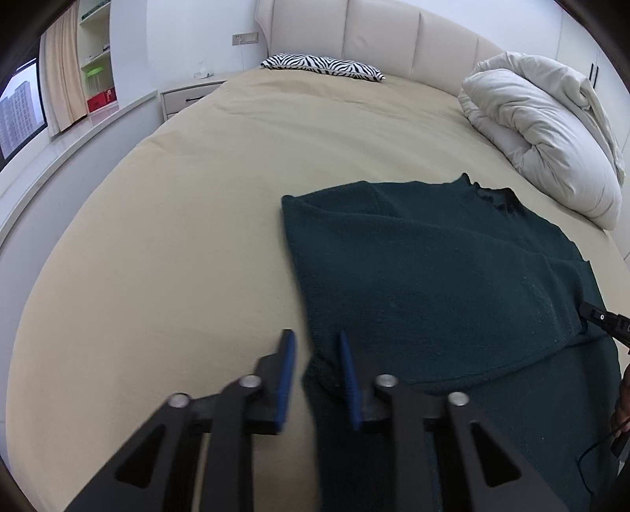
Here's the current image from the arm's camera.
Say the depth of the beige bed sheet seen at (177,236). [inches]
6.4in
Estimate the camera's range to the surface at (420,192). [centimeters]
21.9cm
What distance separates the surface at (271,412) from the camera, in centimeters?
6.8cm
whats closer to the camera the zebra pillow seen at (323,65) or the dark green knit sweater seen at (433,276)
The dark green knit sweater
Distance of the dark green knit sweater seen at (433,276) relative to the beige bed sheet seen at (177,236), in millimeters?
188mm
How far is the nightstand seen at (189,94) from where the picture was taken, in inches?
38.8in
